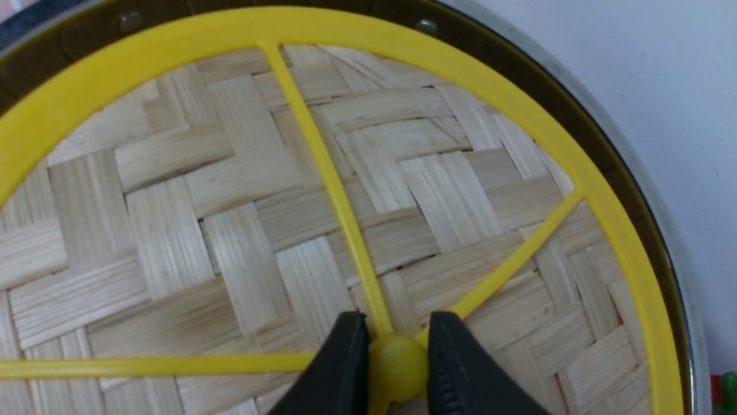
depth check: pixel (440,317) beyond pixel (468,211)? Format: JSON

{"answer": false}

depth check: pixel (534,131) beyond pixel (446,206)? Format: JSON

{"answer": true}

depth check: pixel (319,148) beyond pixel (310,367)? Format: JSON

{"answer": true}

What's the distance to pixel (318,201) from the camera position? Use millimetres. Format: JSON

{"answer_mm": 128}

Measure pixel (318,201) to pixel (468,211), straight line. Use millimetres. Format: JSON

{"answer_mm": 40}

